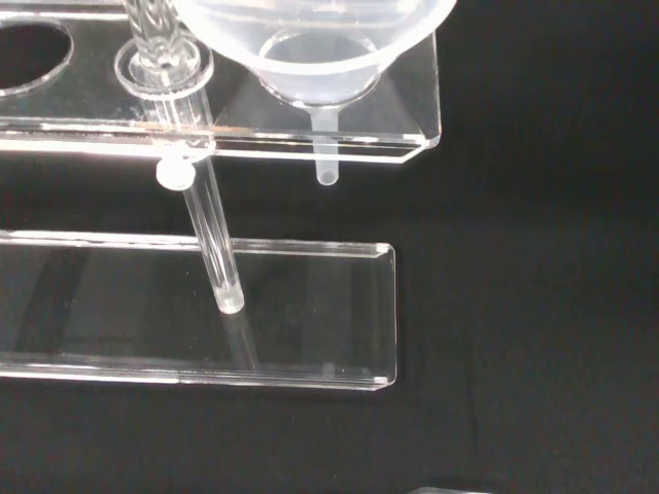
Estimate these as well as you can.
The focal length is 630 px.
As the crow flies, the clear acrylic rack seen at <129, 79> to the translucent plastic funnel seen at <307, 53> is 6.3 cm.
